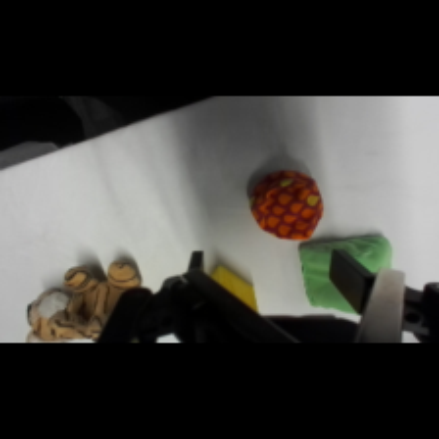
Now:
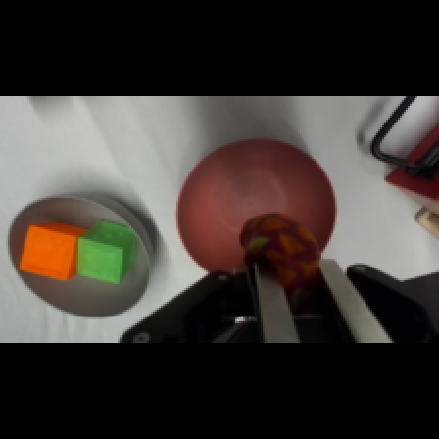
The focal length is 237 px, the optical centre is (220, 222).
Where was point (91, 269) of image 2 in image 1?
out of view
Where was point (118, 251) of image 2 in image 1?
out of view
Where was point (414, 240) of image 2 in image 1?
out of view
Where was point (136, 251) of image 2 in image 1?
out of view
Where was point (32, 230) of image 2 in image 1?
out of view
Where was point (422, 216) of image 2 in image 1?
out of view
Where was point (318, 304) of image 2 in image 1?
on the gripper
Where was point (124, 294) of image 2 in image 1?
out of view
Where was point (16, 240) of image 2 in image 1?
out of view
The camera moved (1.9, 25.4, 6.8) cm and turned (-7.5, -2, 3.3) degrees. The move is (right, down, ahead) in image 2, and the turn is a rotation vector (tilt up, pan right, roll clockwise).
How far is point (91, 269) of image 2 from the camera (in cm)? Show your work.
Match in image 1: out of view, so can't triangulate
Estimated depth ≈ 30.6 cm
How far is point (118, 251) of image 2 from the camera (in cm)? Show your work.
Match in image 1: out of view, so can't triangulate
Estimated depth ≈ 29.4 cm
